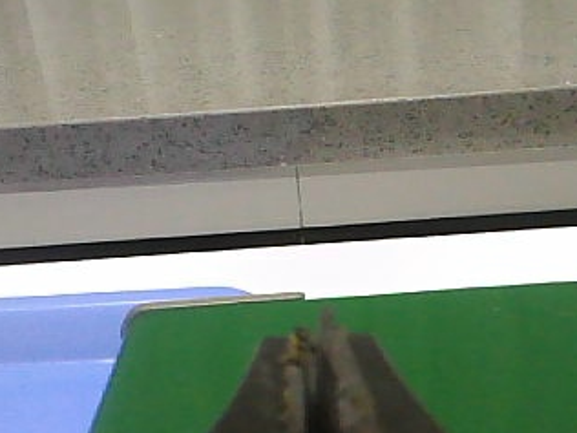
Checking: how far is the spot at x=554, y=344 from my camera right now?
34.2 centimeters

Can you see whether the spot at x=524, y=200 or the spot at x=128, y=324 is farther from the camera?
the spot at x=524, y=200

please estimate depth for the spot at x=570, y=147
54.8 centimeters

So how far away from us is the spot at x=198, y=338 in this picture?
36.7 centimeters

Tell me the distance between the spot at x=554, y=344 and the spot at x=570, y=147.
23.7 centimeters

Depth estimate for the spot at x=378, y=174, please.
56.0 centimeters

Taking depth into account, what's the distance between the spot at x=524, y=200 and the spot at x=378, y=174?
9.6 centimeters

Depth reading at the spot at x=168, y=411?
32.8 centimeters

